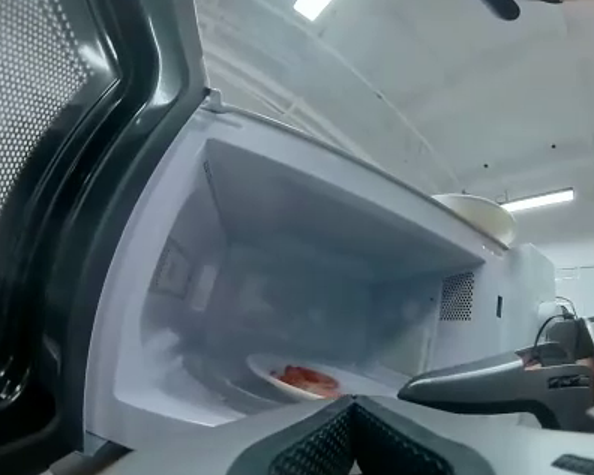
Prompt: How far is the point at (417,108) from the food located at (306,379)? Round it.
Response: Close to 328 cm.

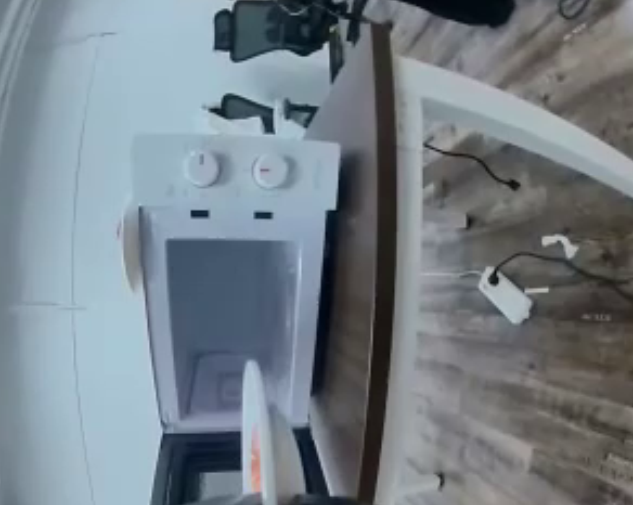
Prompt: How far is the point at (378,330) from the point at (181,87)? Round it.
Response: Close to 280 cm.

